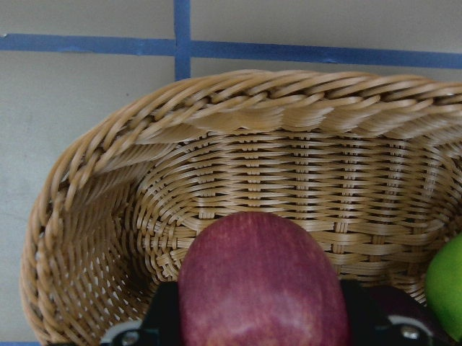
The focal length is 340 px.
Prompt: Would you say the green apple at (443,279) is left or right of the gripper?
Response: right

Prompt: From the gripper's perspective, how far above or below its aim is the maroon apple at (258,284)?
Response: 2.1cm up

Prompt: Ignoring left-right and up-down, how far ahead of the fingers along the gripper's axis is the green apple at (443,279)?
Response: 5.6cm

